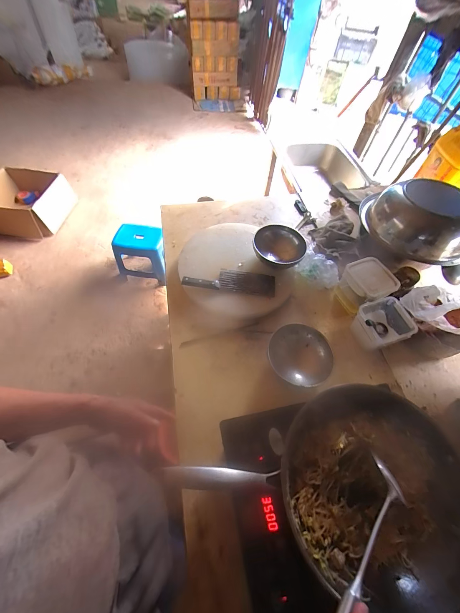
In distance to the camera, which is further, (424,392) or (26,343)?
(26,343)

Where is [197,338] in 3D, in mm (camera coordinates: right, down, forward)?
(-96, 95, 736)

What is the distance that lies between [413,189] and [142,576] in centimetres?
115.4

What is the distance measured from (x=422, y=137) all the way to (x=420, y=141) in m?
0.020

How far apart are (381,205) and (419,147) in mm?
680

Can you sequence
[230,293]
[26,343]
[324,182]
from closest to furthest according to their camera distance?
1. [230,293]
2. [26,343]
3. [324,182]

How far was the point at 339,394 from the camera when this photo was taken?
50.8 centimetres

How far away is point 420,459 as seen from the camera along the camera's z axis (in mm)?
485

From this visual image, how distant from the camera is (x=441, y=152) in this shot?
1006mm

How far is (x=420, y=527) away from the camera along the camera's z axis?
44.9 cm

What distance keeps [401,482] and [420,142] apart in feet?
4.804

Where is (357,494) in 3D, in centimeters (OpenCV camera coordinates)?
(24.3, 36.1, 48.2)

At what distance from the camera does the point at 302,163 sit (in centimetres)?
178.4

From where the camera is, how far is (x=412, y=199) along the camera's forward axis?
807mm

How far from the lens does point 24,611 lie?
0.185 meters

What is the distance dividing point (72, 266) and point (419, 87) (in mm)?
2334

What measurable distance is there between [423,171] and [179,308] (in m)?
1.197

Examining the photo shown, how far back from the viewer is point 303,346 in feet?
2.325

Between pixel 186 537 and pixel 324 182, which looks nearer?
pixel 186 537

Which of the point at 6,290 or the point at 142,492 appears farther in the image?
the point at 6,290

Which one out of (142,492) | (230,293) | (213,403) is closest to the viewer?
(142,492)

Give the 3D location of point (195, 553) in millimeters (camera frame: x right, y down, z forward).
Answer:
(-67, 485, 494)

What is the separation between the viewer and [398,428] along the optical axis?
1.688 feet
